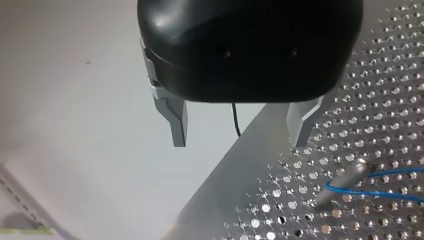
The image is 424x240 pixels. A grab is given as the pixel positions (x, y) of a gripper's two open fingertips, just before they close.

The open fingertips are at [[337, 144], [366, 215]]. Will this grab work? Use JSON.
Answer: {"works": true}

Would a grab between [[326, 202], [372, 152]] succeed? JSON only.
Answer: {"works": true}

